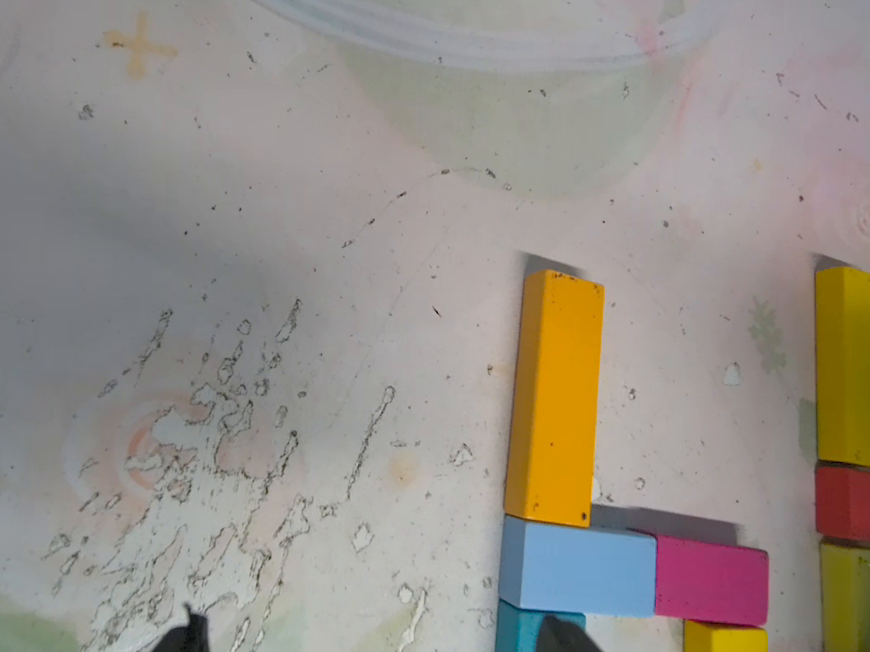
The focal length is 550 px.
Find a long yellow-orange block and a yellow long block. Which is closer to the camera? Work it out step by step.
Long yellow-orange block: pixel (853, 295), depth: about 27.1 cm
Yellow long block: pixel (551, 419), depth: about 20.9 cm
Compare the depths: 20.9 < 27.1
Closer: yellow long block
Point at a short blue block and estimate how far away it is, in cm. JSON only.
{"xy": [589, 570], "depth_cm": 20.6}
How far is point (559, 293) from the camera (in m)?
0.217
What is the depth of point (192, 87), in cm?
19.8
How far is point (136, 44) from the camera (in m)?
0.194
